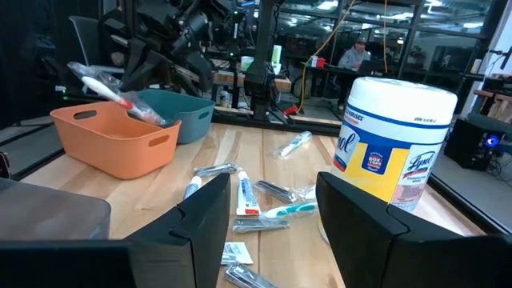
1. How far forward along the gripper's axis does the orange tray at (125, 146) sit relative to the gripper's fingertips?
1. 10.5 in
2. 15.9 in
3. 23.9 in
1.
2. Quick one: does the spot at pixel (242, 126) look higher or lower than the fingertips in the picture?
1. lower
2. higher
2.
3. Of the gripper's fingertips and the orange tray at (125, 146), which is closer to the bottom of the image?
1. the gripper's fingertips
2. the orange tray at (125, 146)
1.
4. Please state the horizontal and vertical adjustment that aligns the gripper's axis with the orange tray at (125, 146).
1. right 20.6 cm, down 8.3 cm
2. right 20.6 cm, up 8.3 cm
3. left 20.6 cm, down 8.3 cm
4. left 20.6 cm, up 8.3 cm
3.
